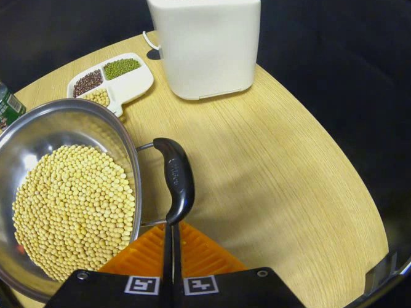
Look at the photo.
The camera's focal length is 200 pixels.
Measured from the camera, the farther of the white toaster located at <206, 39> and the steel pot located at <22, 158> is the steel pot.
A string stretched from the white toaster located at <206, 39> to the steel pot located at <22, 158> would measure thirty-one centimetres.
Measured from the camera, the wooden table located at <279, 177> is twenty centimetres away.
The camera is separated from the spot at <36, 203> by eighteen centimetres.
